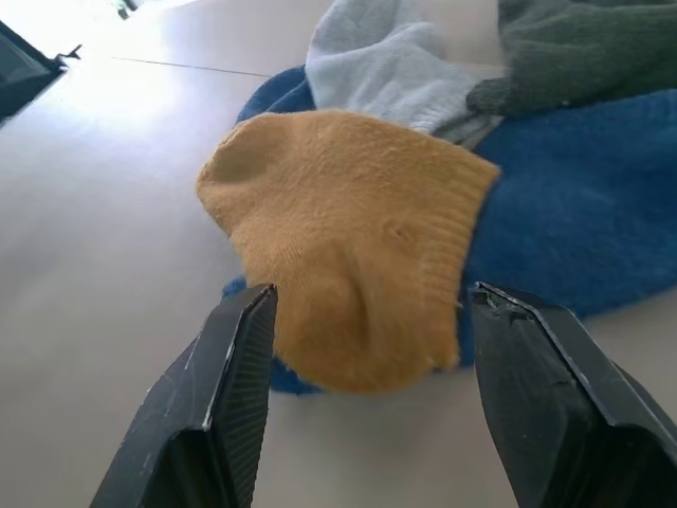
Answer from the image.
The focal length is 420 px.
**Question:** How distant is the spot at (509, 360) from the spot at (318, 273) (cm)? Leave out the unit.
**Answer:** 6.3

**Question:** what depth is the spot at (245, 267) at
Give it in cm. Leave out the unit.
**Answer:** 14.3

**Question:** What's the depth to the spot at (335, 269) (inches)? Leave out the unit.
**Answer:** 4.9

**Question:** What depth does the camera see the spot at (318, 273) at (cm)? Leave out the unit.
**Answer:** 12.5

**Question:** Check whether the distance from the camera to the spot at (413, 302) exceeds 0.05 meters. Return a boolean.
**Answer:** True

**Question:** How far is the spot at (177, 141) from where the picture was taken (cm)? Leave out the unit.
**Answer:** 31.6

